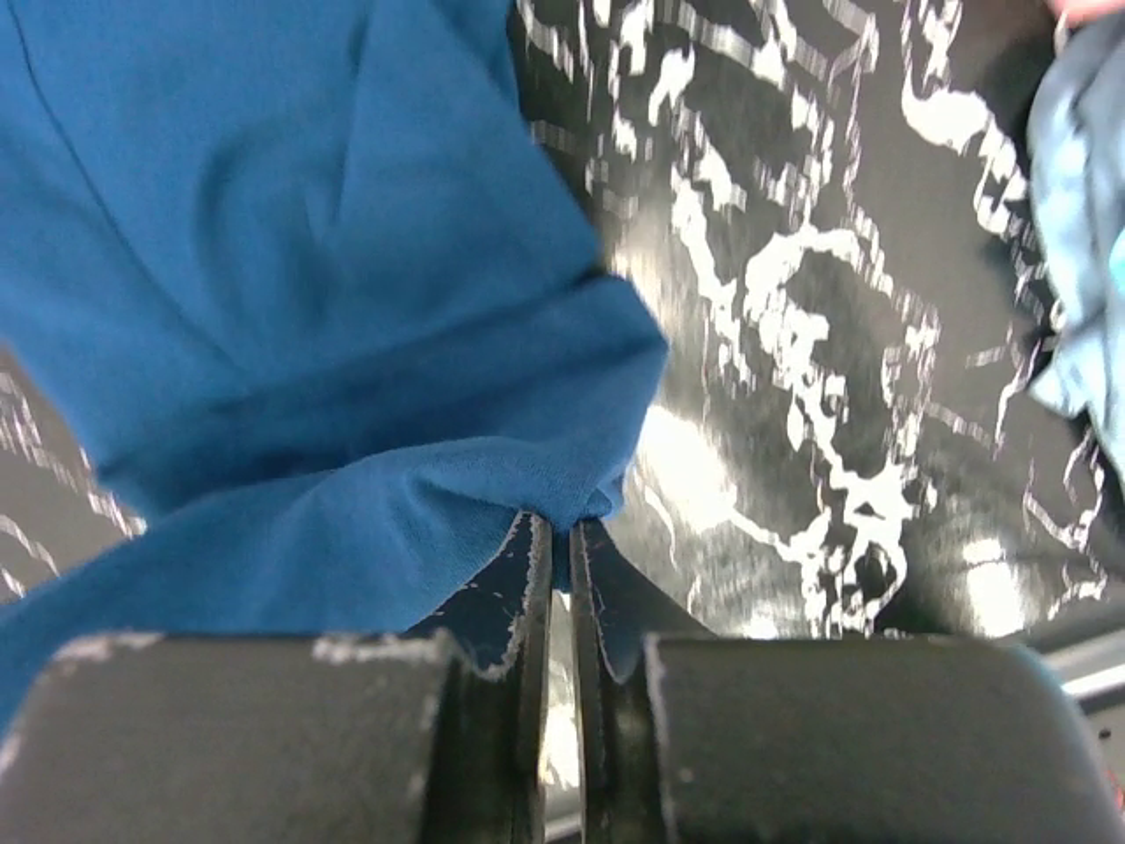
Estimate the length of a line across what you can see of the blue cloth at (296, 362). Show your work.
Physical size ≈ 24.5 cm
Edges: (23, 362), (661, 362)
Size in pixels = 661 - 23 = 638 px
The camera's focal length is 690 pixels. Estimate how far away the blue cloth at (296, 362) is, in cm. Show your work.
Distance = focal length * physical size / size in pixels = 690 * 24.5 / 638 = 26.5 cm
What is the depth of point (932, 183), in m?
0.257
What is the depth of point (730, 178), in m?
0.256
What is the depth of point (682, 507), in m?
0.301
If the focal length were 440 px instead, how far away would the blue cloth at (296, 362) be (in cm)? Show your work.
Distance = focal length * physical size / size in pixels = 440 * 24.5 / 638 = 16.9 cm
